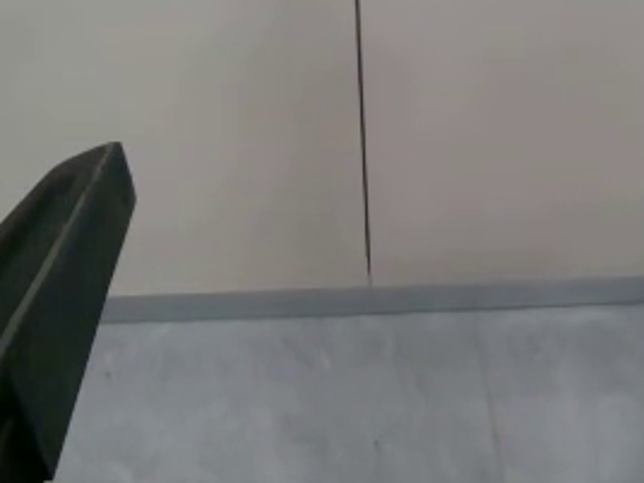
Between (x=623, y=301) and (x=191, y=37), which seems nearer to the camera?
(x=191, y=37)

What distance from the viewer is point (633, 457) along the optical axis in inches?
31.78

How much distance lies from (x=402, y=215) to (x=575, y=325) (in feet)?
1.019

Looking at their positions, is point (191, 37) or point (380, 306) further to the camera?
point (380, 306)

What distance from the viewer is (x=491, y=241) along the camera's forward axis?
0.784 metres

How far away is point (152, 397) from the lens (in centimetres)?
89.6

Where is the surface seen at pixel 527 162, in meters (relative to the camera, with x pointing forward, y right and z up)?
(0.703, 0.189, 0.073)

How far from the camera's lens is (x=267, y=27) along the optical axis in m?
0.603

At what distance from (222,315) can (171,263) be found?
0.544 feet

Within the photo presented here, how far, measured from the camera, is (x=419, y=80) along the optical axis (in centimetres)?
63.6

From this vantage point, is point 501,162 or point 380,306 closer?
point 501,162

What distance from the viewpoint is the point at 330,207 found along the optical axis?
29.51 inches

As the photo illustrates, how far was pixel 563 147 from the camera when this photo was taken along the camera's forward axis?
0.689 metres

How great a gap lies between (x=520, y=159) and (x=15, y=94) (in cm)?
44.1

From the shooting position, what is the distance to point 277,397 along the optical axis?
888 mm

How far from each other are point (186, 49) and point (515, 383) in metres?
0.522

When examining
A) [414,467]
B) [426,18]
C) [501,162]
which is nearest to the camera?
[426,18]

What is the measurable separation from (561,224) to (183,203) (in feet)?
1.214

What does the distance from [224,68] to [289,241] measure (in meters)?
0.215

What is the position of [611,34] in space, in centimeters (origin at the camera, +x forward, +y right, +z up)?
(60.1, 23.1, 16.5)

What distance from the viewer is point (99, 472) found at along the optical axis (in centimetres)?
84.0

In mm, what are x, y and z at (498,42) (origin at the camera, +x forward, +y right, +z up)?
(607, 141, 160)

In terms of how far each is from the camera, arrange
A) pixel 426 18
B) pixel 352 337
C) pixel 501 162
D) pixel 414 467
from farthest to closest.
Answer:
pixel 352 337
pixel 414 467
pixel 501 162
pixel 426 18
